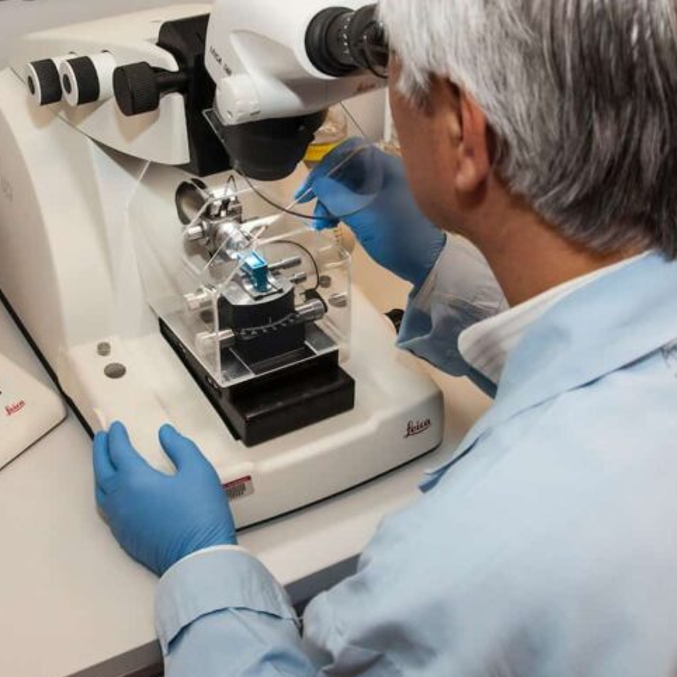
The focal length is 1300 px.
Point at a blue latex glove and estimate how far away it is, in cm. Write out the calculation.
Position in the image: (159, 499)
Endpoints: (93, 438), (212, 545)
Size in the image = sqrt((212 - 93)^2 + (545 - 438)^2) = 160 px
Actual size: about 12.0 cm
Depth = focal length * actual size / size in the image = 1300 * 12.0 / 160 = 97.5 cm
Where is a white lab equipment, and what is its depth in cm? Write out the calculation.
Position in the image: (198, 235)
Endpoints: (111, 18), (301, 502)
Size in the image = sqrt((301 - 111)^2 + (502 - 18)^2) = 520 px
Actual size: about 42.9 cm
Depth = focal length * actual size / size in the image = 1300 * 42.9 / 520 = 107.2 cm
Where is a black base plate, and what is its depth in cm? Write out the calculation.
Position in the image: (273, 393)
Endpoints: (198, 385), (351, 403)
Size in the image = sqrt((351 - 198)^2 + (403 - 385)^2) = 154 px
Actual size: about 12.4 cm
Depth = focal length * actual size / size in the image = 1300 * 12.4 / 154 = 104.7 cm
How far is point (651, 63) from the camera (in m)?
0.76
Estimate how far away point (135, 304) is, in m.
1.12
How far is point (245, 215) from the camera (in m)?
1.09
